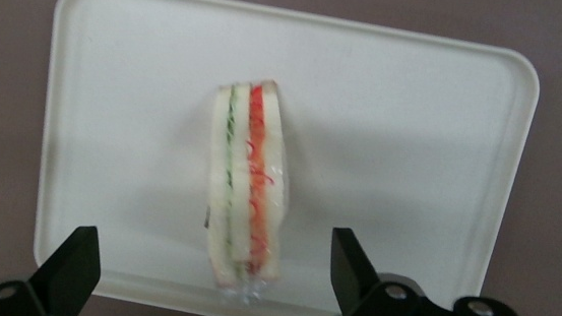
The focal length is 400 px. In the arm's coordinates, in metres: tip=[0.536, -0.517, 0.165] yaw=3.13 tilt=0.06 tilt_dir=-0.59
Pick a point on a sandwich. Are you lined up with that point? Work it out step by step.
Sandwich: at (247, 183)
Where the gripper would land: (237, 161)
Offset right in the image ≈ 0.007 m
Offset up in the image ≈ -0.012 m
Image right, in the arm's axes = (cos(yaw), sin(yaw)) = (cos(3.13), sin(3.13)) = (-1.000, 0.012)
Image up, in the arm's axes = (-sin(yaw), cos(yaw)) = (-0.012, -1.000)
Move = offset right · image right + offset up · image up = 0.007 · (-1.000, 0.012) + (-0.012) · (-0.012, -1.000) = (-0.007, 0.012) m
Goal = tip + move = (0.536, -0.517) + (-0.007, 0.012) = (0.529, -0.505) m
Length of the move = √((-0.007)² + 0.012²) = 0.014 m
Lined up (within 0.02 m)? 0.014 < 0.02, so yes
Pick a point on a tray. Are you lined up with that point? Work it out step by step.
Tray: at (398, 112)
Where the gripper would land: (237, 161)
Offset right in the image ≈ 0.127 m
Offset up in the image ≈ 0.026 m
Image right, in the arm's axes = (cos(yaw), sin(yaw)) = (cos(3.13), sin(3.13)) = (-1.000, 0.012)
Image up, in the arm's axes = (-sin(yaw), cos(yaw)) = (-0.012, -1.000)
Move = offset right · image right + offset up · image up = 0.127 · (-1.000, 0.012) + 0.026 · (-0.012, -1.000) = (-0.127, -0.024) m
Goal = tip + move = (0.536, -0.517) + (-0.127, -0.024) = (0.409, -0.541) m
Length of the move = √((-0.127)² + (-0.024)²) = 0.129 m
Lined up (within 0.02 m)? 0.129 ≥ 0.02, so no
